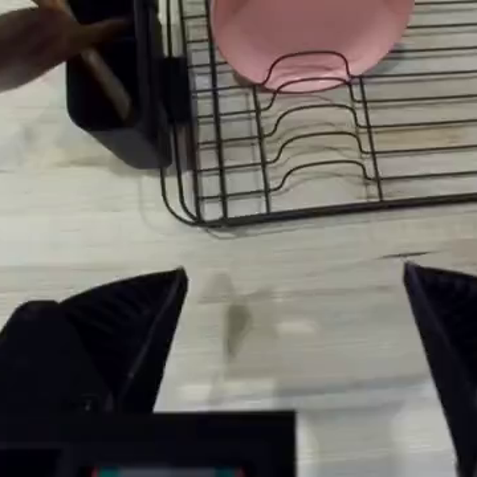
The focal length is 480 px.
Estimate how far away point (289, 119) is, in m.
0.492
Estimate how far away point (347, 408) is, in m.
0.439
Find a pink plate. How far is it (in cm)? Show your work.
Pixel: (286, 40)
Edges: (217, 46), (392, 46)
Size in the image = 392 − 217 = 175 px
Physical size ≈ 16.4 cm
Distance from the camera = focal length × physical size / size in the image = 480 × 16.4 / 175 = 45.0 cm
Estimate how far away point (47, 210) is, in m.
0.454
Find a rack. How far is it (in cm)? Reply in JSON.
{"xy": [460, 126], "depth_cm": 50.5}
